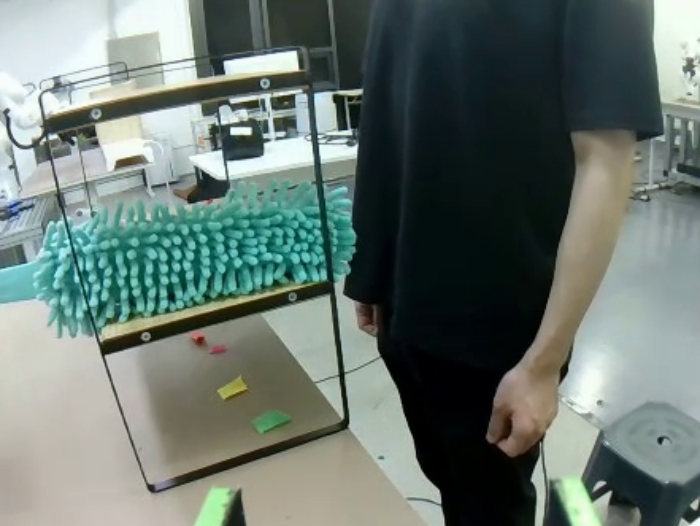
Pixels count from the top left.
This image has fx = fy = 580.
| the black stool at (659,448) / the duster at (192,253) distance | 41.0 inches |
| depth order the black stool at (659,448) vs the duster at (192,253) - farther | The black stool |
| range to the surface at (529,402) | 20.6 inches |
